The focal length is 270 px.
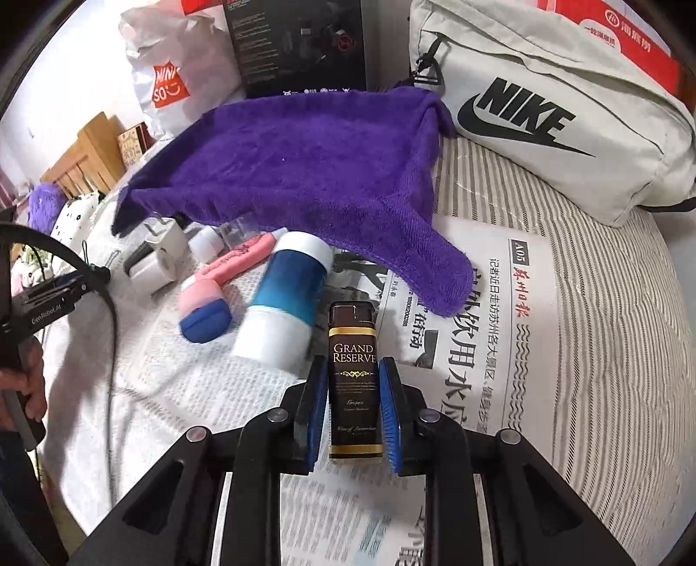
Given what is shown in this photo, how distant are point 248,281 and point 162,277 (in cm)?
7.3

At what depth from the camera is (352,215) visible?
0.15 meters

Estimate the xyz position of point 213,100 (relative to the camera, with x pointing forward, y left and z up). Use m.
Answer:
(0.315, 0.236, 0.329)

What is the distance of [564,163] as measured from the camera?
169 millimetres

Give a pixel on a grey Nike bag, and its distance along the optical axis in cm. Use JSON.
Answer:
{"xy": [543, 112], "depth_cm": 14.9}

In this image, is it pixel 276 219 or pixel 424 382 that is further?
pixel 276 219

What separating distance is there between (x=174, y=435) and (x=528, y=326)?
8.82 inches

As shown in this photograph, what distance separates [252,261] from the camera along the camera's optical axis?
0.572 ft

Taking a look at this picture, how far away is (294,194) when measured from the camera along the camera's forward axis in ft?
0.51

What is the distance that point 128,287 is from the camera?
0.604 feet

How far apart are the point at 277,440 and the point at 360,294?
0.10 m

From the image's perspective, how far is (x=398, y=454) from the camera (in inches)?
2.71

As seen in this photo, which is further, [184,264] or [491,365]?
[184,264]

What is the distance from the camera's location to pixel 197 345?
0.15 m

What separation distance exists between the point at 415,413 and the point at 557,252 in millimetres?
181

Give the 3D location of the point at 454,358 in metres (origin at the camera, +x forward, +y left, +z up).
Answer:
(0.135, -0.054, -0.034)

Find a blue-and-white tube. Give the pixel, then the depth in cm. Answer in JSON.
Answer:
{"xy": [287, 300], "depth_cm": 12.5}

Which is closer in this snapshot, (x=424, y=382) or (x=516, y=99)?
(x=424, y=382)

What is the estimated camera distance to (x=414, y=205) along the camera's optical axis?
0.14 meters

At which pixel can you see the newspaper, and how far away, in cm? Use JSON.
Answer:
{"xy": [504, 339], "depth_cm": 13.4}
